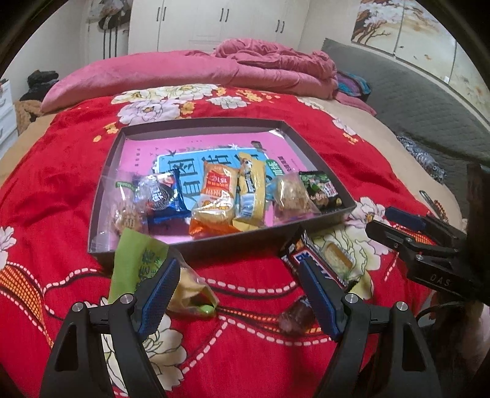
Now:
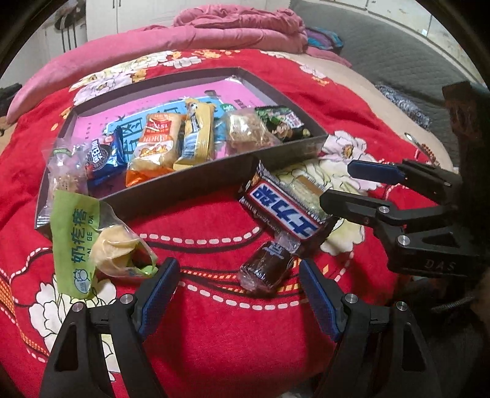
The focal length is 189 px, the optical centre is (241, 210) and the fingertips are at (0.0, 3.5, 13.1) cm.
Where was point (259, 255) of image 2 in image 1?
[296, 305]
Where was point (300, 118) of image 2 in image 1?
[336, 188]
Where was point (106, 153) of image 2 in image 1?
[167, 194]
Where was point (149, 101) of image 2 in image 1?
[199, 141]
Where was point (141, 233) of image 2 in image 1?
[201, 277]
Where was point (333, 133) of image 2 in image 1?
[359, 199]
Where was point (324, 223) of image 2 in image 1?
[346, 286]
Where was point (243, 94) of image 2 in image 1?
[285, 151]
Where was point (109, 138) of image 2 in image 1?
[169, 179]
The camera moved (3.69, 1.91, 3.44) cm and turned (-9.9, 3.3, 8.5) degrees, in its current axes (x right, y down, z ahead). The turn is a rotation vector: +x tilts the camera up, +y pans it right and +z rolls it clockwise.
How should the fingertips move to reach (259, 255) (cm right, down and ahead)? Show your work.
Same point in image 1: (296, 305)
Lens distortion: too large to triangulate
Estimated depth: about 11.7 cm
Right of the camera = (x - centre x) * depth / focal length = (259 - 241) * 11.7 / 189 = 1.1 cm
Down from the camera = (y - centre y) * depth / focal length = (255 - 210) * 11.7 / 189 = 2.8 cm
From the fingertips = (right, down, depth) - fingertips = (1.1, 2.8, 11.7) - (0.0, 3.5, 13.1) = (1.1, -0.7, -1.4) cm
Between the fingers? yes
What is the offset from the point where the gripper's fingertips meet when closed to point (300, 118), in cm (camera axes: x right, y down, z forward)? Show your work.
Same point in image 1: (336, 188)
Lens distortion: too large to triangulate
Estimated depth: about 21.2 cm
Right of the camera: about 7.5 cm
Down from the camera: about -11.6 cm
From the fingertips = (right, down, depth) - fingertips = (7.5, -11.6, 21.2) - (0.0, 3.5, 13.1) = (7.5, -15.1, 8.1) cm
Between the fingers? no
